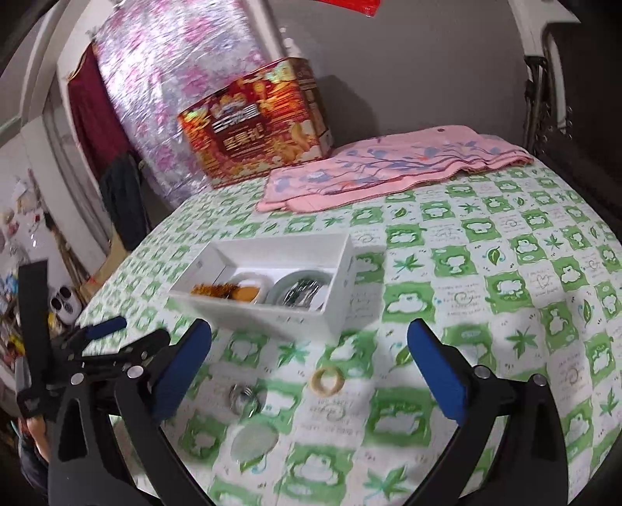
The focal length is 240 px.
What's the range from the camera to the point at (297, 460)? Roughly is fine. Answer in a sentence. Looking through the camera, the point at (297, 460) is about 113 mm away.
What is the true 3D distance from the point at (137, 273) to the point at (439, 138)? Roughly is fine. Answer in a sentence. Measured in 3D, the distance from the point at (137, 273) to the point at (439, 138) is 767 mm.
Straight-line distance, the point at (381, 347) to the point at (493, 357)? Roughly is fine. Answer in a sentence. In the real scene, the point at (381, 347) and the point at (493, 357) are separated by 89 mm, point to point.
